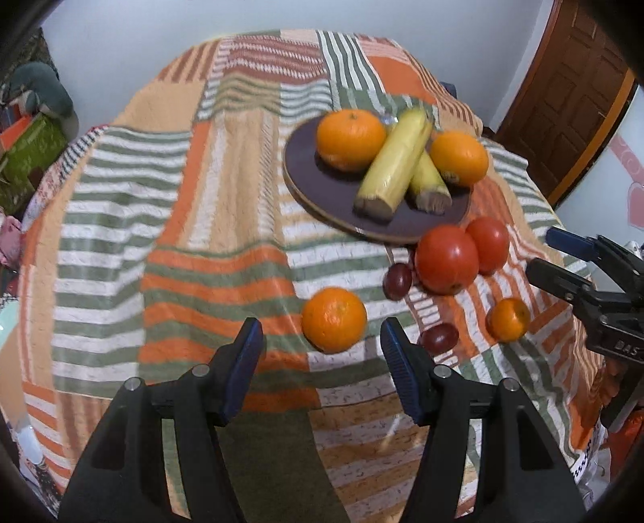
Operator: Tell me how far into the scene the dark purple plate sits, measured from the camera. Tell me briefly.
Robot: Roughly 8.1 in.
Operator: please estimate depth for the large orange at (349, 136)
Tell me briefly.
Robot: 7.5 in, roughly.
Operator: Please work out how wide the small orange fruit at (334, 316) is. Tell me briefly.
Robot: About 1.5 in, judging by the image.
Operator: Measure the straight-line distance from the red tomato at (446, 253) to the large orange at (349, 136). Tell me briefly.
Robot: It's about 4.8 in.
